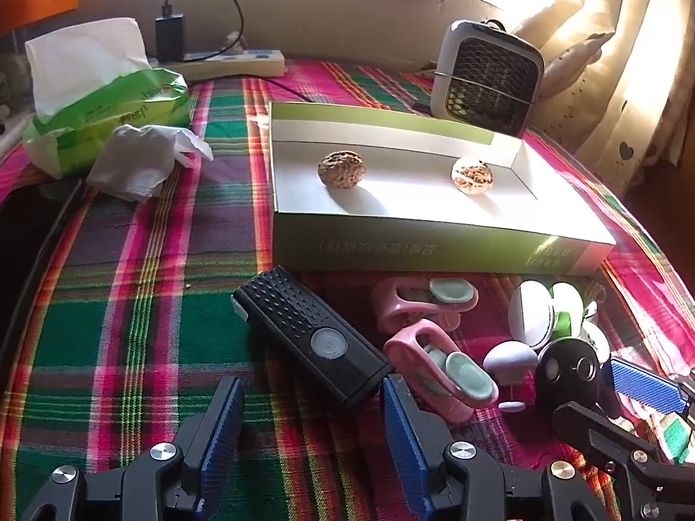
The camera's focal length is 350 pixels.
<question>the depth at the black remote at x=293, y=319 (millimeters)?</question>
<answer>132 millimeters.</answer>
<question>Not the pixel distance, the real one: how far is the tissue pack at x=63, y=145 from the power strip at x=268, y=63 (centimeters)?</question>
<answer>29.8 centimeters.</answer>
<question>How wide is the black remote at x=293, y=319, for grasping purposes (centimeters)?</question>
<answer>2.4 centimeters.</answer>
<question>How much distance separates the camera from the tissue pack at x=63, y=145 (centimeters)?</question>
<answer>18.2 centimeters.</answer>
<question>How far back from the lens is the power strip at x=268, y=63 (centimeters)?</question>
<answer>37.6 centimeters.</answer>
